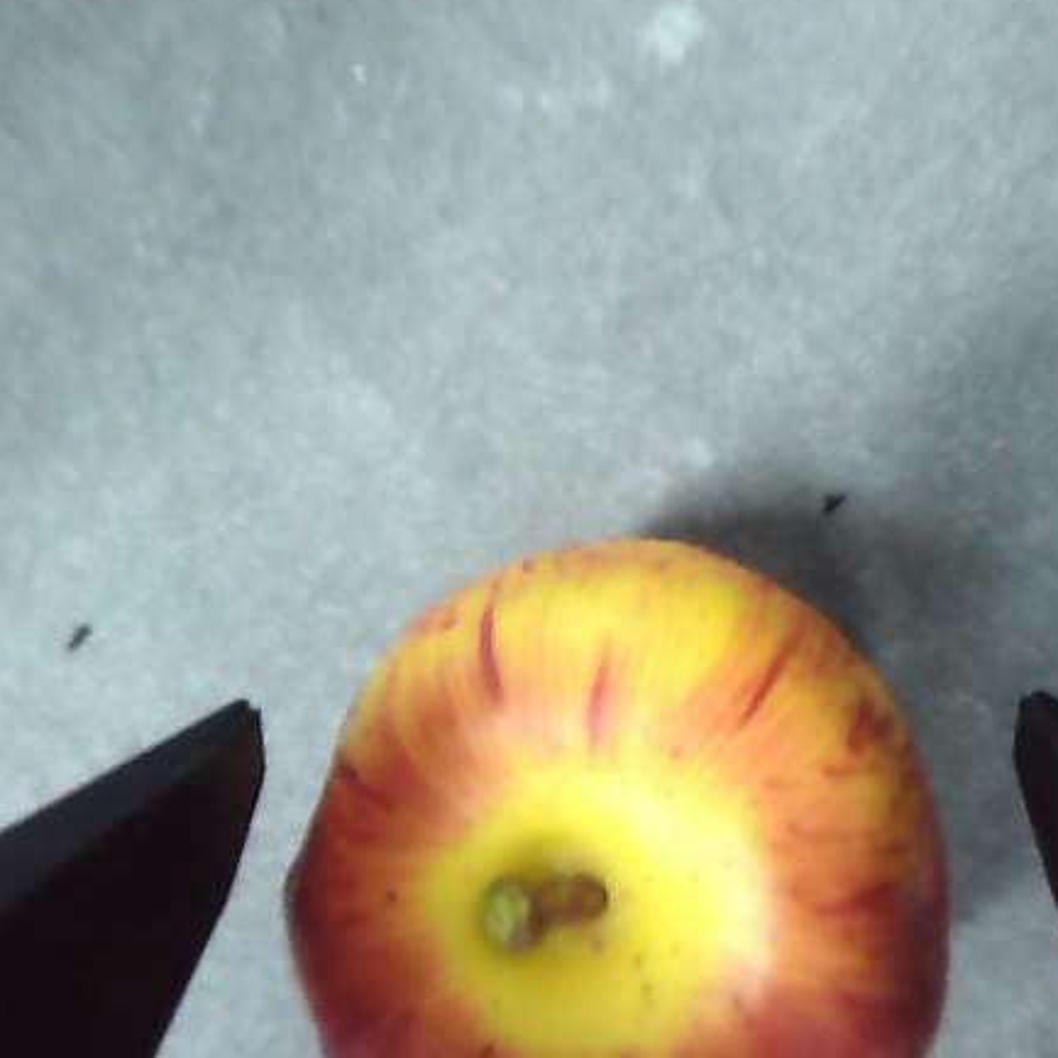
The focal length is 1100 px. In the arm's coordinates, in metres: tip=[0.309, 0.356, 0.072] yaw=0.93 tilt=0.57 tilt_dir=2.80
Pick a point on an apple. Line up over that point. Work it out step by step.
Apple: pixel (624, 819)
Going straight down, the gripper lands at: (648, 732)
Error right in the image ≈ 0.002 m
Error up in the image ≈ -0.006 m
Image right, in the arm's axes = (cos(yaw), sin(yaw)) = (cos(0.93), sin(0.93)) = (0.598, 0.802)
Image up, in the arm's axes = (-sin(yaw), cos(yaw)) = (-0.802, 0.598)
Move = error right × image right + error up × image up = 0.002 × (0.598, 0.802) + (-0.006) × (-0.802, 0.598) = (0.006, -0.002) m
New position = tip + move = (0.309, 0.356) + (0.006, -0.002) = (0.315, 0.354) m
Distance to move = √(0.006² + (-0.002)²) = 0.006 m
Lined up before the move (within 0.02 m)? 0.006 < 0.02, so yes
